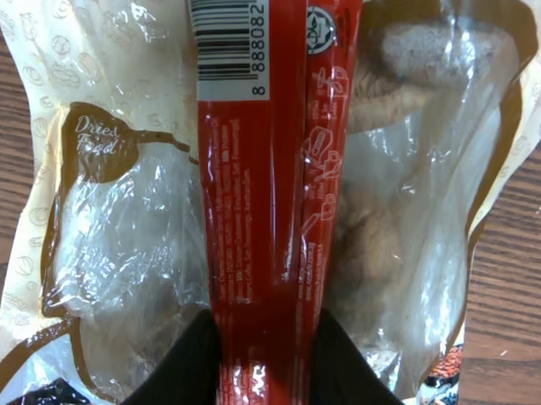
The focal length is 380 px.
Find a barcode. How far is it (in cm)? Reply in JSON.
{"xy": [229, 13], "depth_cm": 6.1}
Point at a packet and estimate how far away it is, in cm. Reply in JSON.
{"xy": [466, 51], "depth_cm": 7.5}
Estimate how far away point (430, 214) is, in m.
0.092
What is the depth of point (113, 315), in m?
0.102
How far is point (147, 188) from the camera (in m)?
0.097
